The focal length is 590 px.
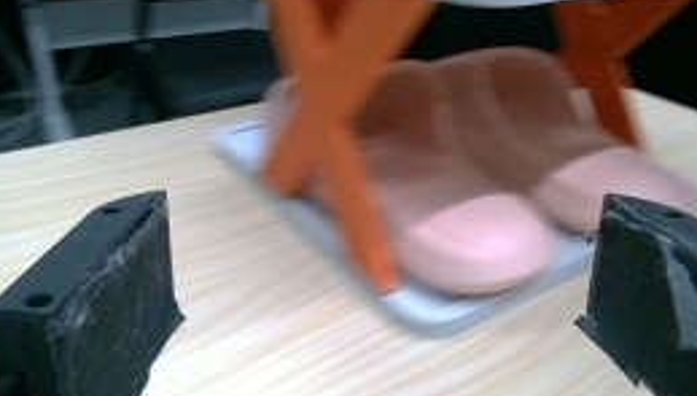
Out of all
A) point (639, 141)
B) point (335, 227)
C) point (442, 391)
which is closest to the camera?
point (442, 391)

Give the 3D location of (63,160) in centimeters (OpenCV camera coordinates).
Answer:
(-21.3, -2.8, 43.0)

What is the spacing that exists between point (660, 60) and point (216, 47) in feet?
2.981

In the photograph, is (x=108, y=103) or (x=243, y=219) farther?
(x=108, y=103)

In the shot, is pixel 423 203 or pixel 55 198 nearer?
pixel 423 203

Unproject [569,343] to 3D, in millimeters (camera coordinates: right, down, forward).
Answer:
(109, 72, 291)

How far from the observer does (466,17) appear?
1459 mm

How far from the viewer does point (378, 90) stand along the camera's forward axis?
0.381 m

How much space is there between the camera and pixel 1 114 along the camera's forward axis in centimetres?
199.6

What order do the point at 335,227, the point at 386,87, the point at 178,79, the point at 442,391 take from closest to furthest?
1. the point at 442,391
2. the point at 335,227
3. the point at 386,87
4. the point at 178,79

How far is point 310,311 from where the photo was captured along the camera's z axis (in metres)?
0.301

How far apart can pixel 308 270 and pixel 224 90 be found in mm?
861

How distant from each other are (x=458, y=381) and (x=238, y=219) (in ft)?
0.573

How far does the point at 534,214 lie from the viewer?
1.050ft

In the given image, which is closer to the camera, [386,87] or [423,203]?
[423,203]

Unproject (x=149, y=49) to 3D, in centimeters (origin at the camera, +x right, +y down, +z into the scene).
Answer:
(-36.7, -27.2, 106.6)

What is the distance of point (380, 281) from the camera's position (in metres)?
0.294

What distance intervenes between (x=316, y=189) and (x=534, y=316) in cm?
14.5

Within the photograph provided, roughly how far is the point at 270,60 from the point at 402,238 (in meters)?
1.051

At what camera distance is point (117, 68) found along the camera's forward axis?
2.028m

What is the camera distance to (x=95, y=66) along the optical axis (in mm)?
1989

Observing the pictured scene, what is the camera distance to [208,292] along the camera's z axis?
309 millimetres

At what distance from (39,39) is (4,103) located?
0.348m
